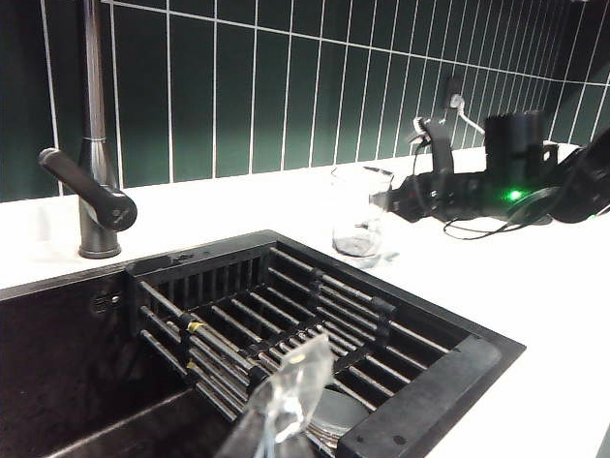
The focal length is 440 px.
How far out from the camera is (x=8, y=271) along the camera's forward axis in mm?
489

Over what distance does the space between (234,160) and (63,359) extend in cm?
40.1

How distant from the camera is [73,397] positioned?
0.50 metres

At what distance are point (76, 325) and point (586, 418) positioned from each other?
1.624 ft

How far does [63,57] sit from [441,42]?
2.908 feet

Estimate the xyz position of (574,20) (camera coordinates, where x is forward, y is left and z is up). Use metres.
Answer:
(1.675, -1.040, 0.804)

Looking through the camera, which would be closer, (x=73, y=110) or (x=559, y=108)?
(x=73, y=110)

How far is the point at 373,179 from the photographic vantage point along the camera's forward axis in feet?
1.79

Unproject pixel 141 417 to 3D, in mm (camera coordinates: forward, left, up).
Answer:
(564, 206, -239)

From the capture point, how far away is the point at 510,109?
152.4 centimetres

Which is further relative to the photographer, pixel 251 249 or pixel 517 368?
pixel 251 249

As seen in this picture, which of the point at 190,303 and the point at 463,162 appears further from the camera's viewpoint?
the point at 463,162

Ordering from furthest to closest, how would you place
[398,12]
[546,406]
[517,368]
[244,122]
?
[398,12], [244,122], [517,368], [546,406]

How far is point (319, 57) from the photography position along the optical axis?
82.4 cm

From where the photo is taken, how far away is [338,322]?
0.55 metres

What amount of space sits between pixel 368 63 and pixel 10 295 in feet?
2.52

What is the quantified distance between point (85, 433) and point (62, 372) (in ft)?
0.31

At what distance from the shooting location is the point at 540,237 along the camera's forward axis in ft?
2.57

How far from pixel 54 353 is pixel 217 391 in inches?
7.65

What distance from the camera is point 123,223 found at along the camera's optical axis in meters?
0.49

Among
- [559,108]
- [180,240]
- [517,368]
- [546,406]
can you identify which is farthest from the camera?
[559,108]

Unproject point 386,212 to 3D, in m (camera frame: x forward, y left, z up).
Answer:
(0.577, -0.108, 0.022)

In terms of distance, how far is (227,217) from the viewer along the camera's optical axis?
733 mm
